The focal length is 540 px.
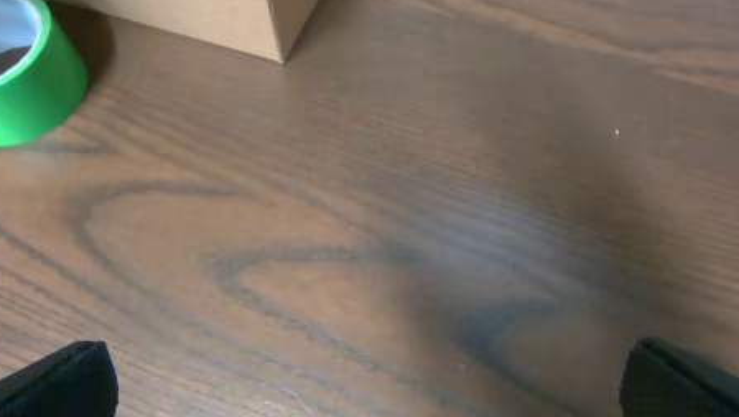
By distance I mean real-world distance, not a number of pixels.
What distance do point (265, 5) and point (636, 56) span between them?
0.251 metres

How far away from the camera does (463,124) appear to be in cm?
33.7

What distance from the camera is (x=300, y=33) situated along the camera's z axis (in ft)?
1.200

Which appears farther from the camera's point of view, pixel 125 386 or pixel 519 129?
pixel 519 129

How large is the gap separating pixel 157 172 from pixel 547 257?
234 millimetres

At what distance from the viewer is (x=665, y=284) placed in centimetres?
29.6

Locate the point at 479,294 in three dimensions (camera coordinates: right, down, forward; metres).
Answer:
(0.060, 0.046, 0.292)

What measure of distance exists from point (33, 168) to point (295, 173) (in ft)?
0.521

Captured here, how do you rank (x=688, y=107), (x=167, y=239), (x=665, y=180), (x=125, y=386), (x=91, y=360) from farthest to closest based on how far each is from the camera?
1. (x=688, y=107)
2. (x=665, y=180)
3. (x=167, y=239)
4. (x=125, y=386)
5. (x=91, y=360)

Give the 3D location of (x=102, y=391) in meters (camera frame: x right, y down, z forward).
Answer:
(-0.047, 0.032, 0.094)

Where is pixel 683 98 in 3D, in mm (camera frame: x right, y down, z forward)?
(208, -73, 349)

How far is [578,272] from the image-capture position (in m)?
0.298

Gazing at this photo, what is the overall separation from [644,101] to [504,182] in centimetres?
11.6

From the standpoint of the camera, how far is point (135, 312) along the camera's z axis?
0.285 metres

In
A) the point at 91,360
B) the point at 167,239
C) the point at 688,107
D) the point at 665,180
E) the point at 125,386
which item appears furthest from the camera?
the point at 688,107

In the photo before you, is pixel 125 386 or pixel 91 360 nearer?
pixel 91 360

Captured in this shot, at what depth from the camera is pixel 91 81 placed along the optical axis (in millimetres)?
346

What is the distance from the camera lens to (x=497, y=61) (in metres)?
0.358

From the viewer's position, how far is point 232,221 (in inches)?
12.09

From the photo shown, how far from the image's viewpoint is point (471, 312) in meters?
0.288

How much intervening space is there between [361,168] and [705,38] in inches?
10.42

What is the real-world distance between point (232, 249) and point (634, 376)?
24.0cm
